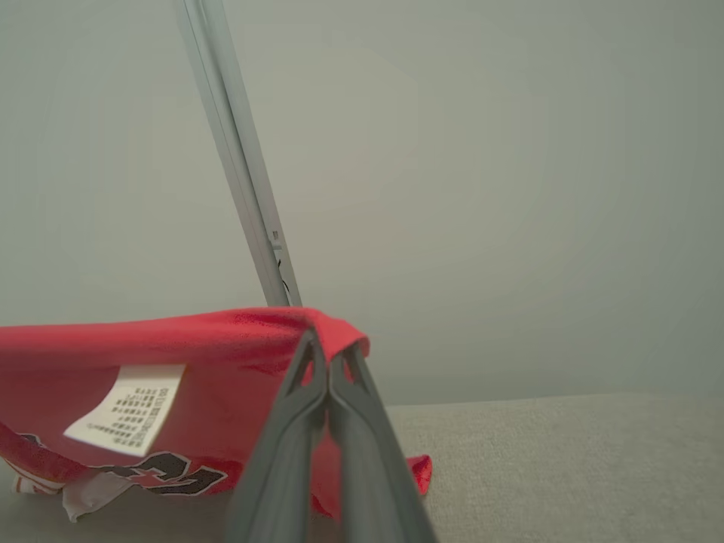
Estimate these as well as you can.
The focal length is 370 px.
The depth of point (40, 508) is 12.0 inches.
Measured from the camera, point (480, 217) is 21.7 inches away.
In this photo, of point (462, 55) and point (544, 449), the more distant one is point (462, 55).
